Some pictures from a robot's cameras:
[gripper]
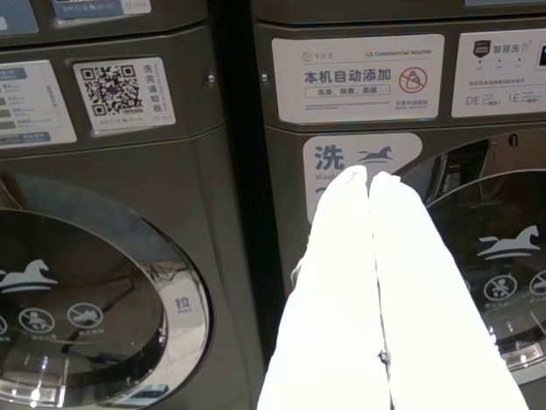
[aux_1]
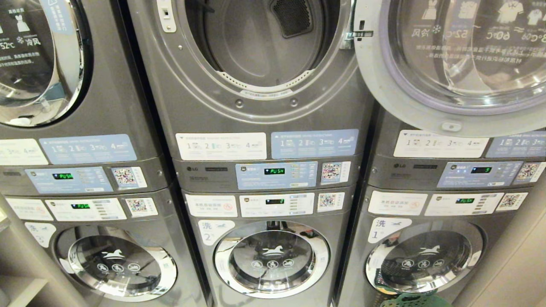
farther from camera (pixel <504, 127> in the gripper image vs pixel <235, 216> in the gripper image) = pixel <235, 216> in the gripper image
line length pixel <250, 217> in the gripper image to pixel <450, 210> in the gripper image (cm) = 29.8
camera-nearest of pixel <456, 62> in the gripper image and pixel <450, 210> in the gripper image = pixel <456, 62> in the gripper image
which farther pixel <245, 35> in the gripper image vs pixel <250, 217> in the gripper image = pixel <250, 217> in the gripper image
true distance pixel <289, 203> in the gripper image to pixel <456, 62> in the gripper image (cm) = 28.6
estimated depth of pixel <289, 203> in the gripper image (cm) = 79.1
